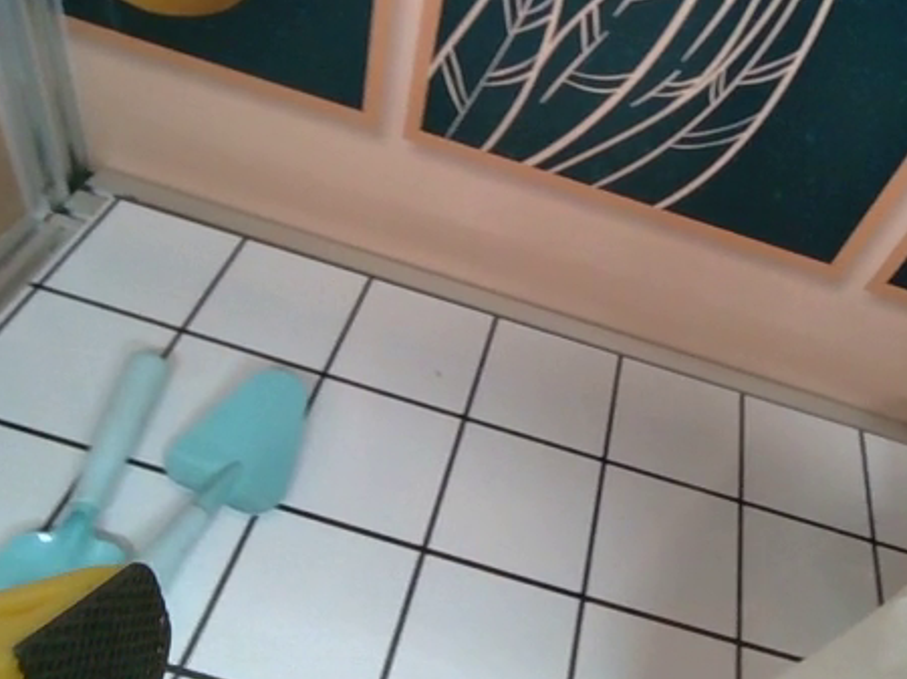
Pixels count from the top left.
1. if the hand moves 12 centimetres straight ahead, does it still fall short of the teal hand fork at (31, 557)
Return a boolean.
True
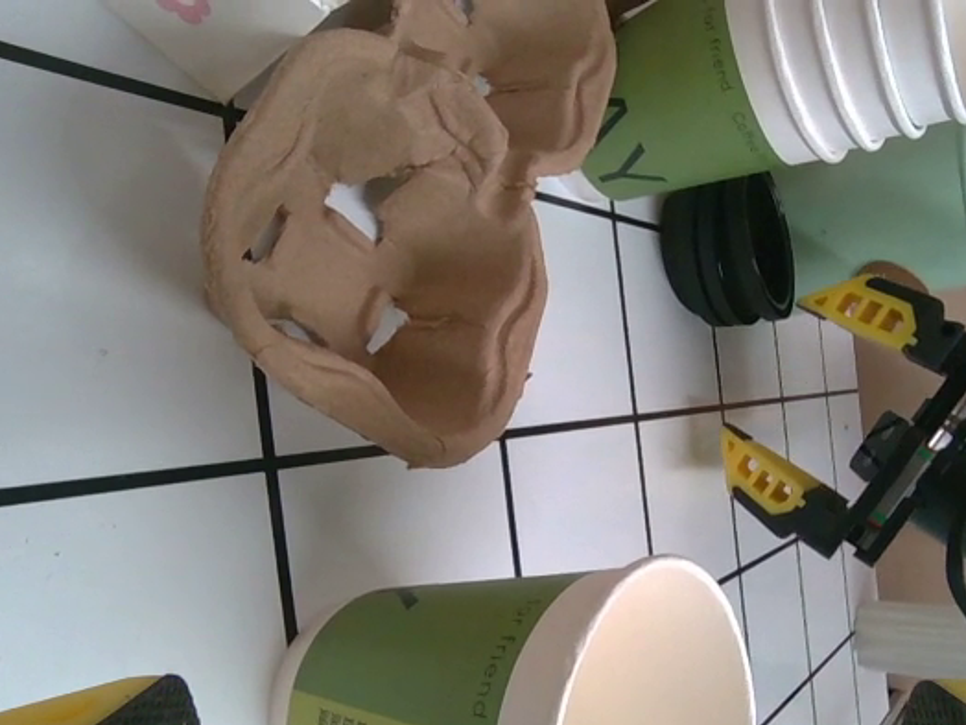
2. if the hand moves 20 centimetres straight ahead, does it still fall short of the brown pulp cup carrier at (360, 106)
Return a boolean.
False
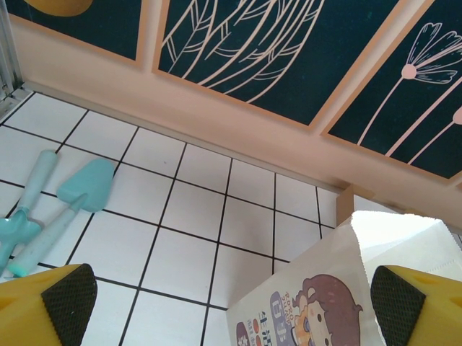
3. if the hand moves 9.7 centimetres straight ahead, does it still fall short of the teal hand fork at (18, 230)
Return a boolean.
True
